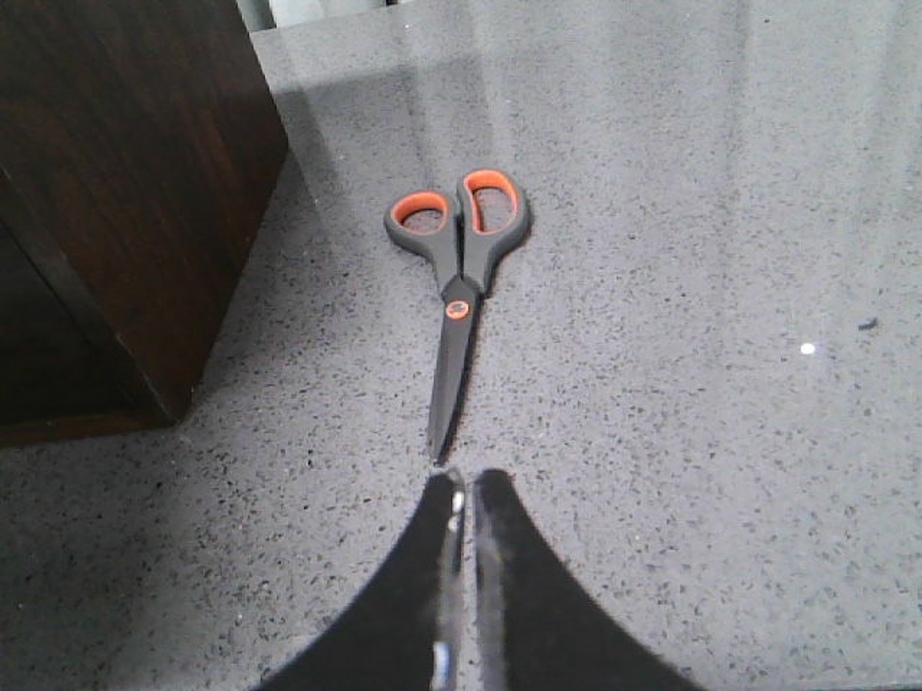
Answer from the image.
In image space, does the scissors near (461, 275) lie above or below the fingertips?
above
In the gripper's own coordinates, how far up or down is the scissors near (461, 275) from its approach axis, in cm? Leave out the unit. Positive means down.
2.5
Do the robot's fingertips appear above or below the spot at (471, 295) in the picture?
below
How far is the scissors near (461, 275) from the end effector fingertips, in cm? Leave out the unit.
23.5
